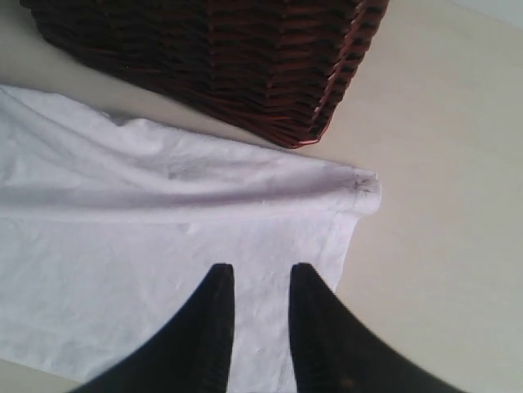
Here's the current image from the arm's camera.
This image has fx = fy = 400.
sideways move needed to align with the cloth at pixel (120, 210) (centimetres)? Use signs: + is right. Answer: -11.1
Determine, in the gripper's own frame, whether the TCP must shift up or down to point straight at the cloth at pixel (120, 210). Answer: down
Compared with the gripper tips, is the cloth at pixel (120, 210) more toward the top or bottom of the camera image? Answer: top
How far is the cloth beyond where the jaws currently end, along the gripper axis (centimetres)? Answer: 20.0
